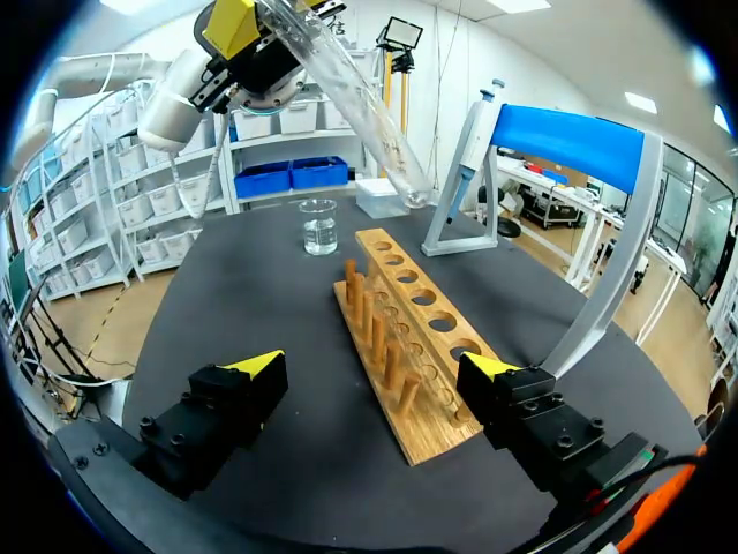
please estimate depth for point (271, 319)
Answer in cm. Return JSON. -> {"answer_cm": 28.4}
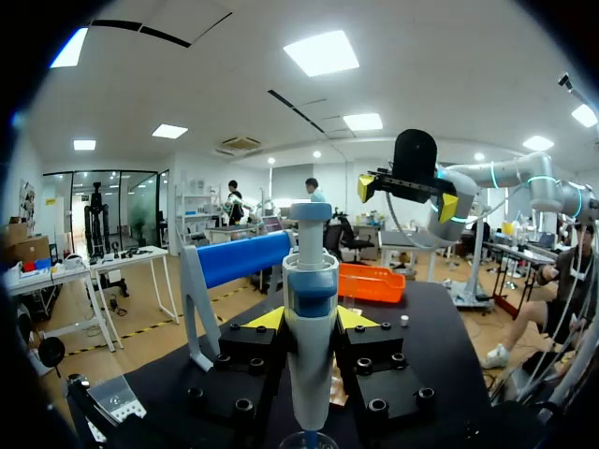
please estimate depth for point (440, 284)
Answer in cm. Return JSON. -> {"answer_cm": 77.6}
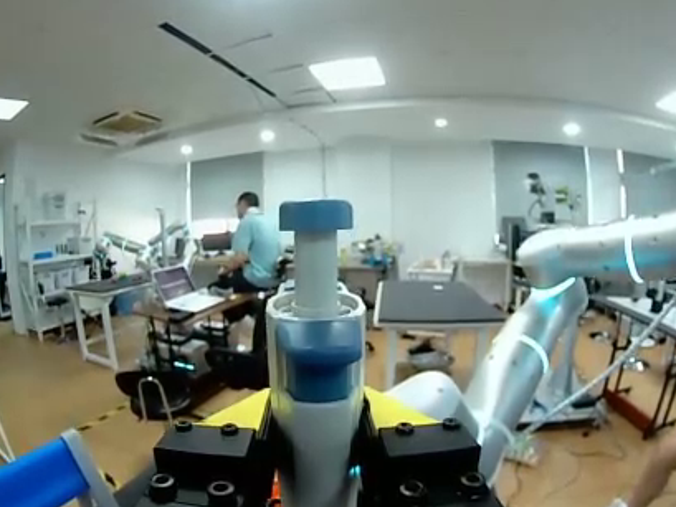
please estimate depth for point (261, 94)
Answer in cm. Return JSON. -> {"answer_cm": 335.1}
